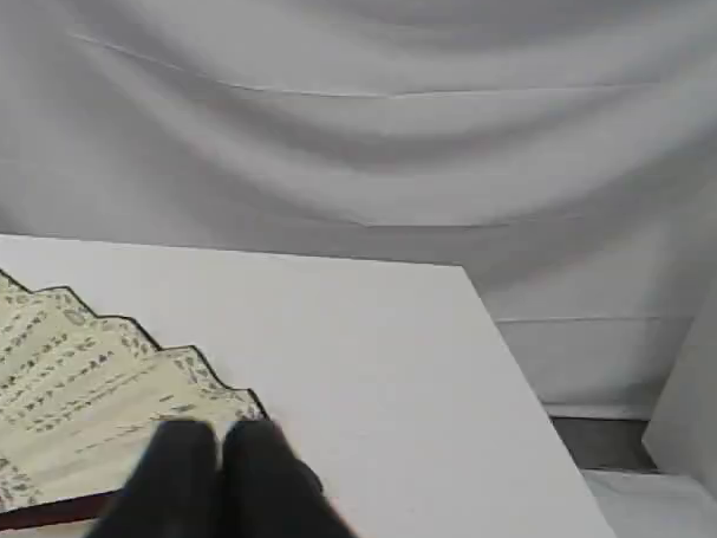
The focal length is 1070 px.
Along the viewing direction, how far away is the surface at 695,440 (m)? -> 1.862 m.
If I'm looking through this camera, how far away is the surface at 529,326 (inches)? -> About 79.9 in.
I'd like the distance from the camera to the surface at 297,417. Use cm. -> 74.2 cm, roughly.
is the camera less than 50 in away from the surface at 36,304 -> yes
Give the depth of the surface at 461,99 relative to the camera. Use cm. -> The depth is 176.0 cm.
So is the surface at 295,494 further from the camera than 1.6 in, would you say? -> yes
